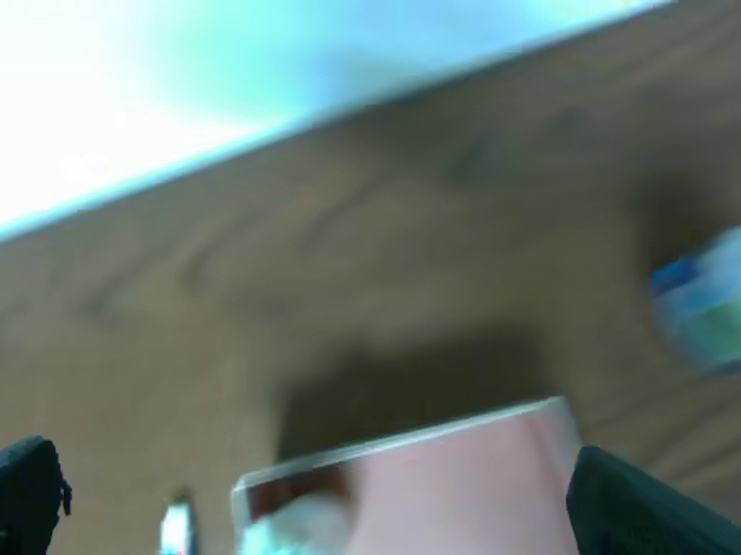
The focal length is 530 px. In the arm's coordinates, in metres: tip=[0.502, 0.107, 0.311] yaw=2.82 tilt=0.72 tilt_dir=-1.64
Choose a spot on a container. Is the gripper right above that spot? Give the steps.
Container: pixel (460, 490)
Where the gripper would land: (400, 449)
Gap right in the image ~ 0.041 m
Gap up in the image ~ -0.028 m
Image right, in the arm's axes = (cos(yaw), sin(yaw)) = (cos(2.82), sin(2.82)) = (-0.949, 0.316)
Image up, in the arm's axes = (-sin(yaw), cos(yaw)) = (-0.316, -0.949)
Move = gap right * image right + gap up * image up = 0.041 * (-0.949, 0.316) + (-0.028) * (-0.316, -0.949) = (-0.030, 0.040) m
New position = tip + move = (0.502, 0.107) + (-0.030, 0.040) = (0.472, 0.147) m
Distance to move = sqrt((-0.030)**2 + 0.040**2) = 0.050 m
Lined up (within 0.02 m)? 0.050 >= 0.02, so no
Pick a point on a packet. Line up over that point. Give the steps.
Packet: pixel (291, 549)
Where the gripper would land: (400, 449)
Gap right in the image ~ -0.042 m
Gap up in the image ~ -0.041 m
Image right, in the arm's axes = (cos(yaw), sin(yaw)) = (cos(2.82), sin(2.82)) = (-0.949, 0.316)
Image up, in the arm's axes = (-sin(yaw), cos(yaw)) = (-0.316, -0.949)
Move = gap right * image right + gap up * image up = -0.042 * (-0.949, 0.316) + (-0.041) * (-0.316, -0.949) = (0.053, 0.026) m
New position = tip + move = (0.502, 0.107) + (0.053, 0.026) = (0.555, 0.133) m
Distance to move = sqrt(0.053**2 + 0.026**2) = 0.059 m
Lined up to begin with (within 0.02 m)? 0.059 >= 0.02, so no
